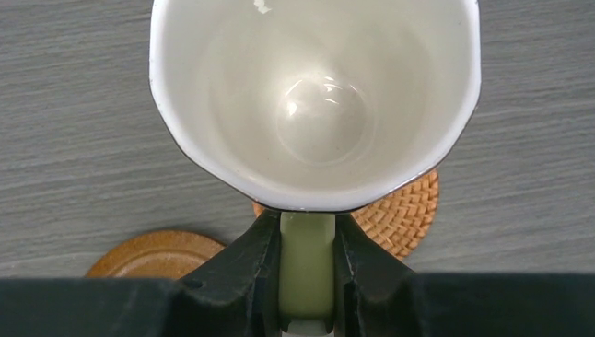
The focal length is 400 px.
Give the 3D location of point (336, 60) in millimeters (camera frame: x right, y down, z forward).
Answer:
(13, -35, 129)

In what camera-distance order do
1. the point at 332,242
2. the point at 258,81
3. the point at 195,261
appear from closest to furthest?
the point at 332,242
the point at 258,81
the point at 195,261

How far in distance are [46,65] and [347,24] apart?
21.5cm

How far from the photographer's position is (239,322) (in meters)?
0.049

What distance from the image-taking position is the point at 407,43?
0.358 feet

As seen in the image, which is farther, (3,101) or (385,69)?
(3,101)

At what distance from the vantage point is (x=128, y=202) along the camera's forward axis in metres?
0.234

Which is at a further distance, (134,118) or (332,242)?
(134,118)

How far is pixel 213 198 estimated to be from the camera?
23.3 centimetres

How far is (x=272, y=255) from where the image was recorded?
3.75 inches

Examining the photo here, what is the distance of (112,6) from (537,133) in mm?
275

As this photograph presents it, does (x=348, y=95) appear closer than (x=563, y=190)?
Yes

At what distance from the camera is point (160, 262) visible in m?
0.219

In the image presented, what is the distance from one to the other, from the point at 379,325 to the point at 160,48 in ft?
0.258

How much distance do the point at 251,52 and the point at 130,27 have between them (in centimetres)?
16.8

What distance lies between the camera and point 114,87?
0.246 m

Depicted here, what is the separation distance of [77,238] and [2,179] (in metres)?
0.059

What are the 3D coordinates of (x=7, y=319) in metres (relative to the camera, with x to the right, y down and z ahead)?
(-0.023, 0.012, 0.032)

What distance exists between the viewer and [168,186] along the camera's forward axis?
0.772 feet

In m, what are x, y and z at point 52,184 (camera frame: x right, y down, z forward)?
(-0.143, 0.009, 0.237)

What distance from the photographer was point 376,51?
118 millimetres

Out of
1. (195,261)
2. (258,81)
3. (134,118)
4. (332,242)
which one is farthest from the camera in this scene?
(134,118)

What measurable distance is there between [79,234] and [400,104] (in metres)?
0.202
